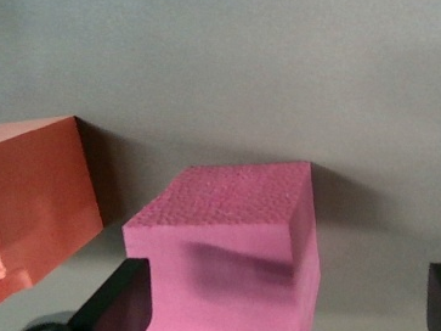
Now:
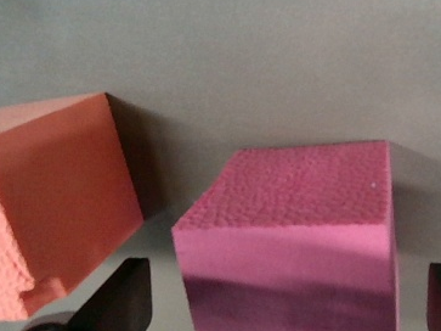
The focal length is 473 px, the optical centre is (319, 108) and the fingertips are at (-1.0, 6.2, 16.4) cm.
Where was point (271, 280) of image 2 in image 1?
[200, 268]
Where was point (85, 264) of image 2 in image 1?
[50, 259]
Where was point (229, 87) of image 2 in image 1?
[180, 113]
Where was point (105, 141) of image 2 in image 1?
[72, 157]
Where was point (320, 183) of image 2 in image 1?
[246, 193]
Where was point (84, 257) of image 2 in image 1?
[49, 253]
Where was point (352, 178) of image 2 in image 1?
[273, 190]
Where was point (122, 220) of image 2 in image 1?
[84, 223]
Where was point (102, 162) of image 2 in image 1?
[69, 174]
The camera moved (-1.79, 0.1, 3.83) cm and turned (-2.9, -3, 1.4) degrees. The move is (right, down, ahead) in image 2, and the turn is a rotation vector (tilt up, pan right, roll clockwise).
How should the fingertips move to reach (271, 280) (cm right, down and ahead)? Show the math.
Same point in image 1: (200, 268)
Lens distortion: small
With the camera's turn undone = (200, 268) rotated by (2.9, 3, -1.4) degrees = (231, 243)
Parallax in x = 231 - 271 = -40 px
Pixels from centre = 231 - 319 = -88 px
Depth = (focal length * move right - pixels from centre * move ahead) / parallax = (473 * (-1.79) - (-88) * 3.83) / (-40) = (-846.67 - (-337.04)) / (-40) = -509.63 / (-40) = 12.7 cm
Right of the camera = (x - centre x) * depth / focal length = (271 - 319) * 12.7 / 473 = -1.3 cm
Down from the camera = (y - centre y) * depth / focal length = (280 - 108) * 12.7 / 473 = 4.6 cm
From the fingertips = (right, down, depth) - fingertips = (-1.3, 4.6, 12.7) - (-1.0, 6.2, 16.4) = (-0.3, -1.6, -3.7) cm
Between the fingers? no
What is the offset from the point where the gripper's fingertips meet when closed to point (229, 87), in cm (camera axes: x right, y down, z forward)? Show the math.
Same point in image 1: (180, 113)
Lens distortion: small
With the camera's turn undone = (180, 113) rotated by (2.9, 3, -1.4) degrees = (206, 92)
Parallax in x = 206 - 229 = -23 px
Pixels from centre = 206 - 319 = -113 px
Depth = (focal length * move right - pixels from centre * move ahead) / parallax = (473 * (-1.79) - (-113) * 3.83) / (-23) = (-846.67 - (-432.79)) / (-23) = -413.88 / (-23) = 18.0 cm
Right of the camera = (x - centre x) * depth / focal length = (229 - 319) * 18.0 / 473 = -3.4 cm
Down from the camera = (y - centre y) * depth / focal length = (87 - 108) * 18.0 / 473 = -0.8 cm
From the fingertips = (right, down, depth) - fingertips = (-3.4, -0.8, 18.0) - (-1.0, 6.2, 16.4) = (-2.4, -7.0, 1.6) cm
Between the fingers? no
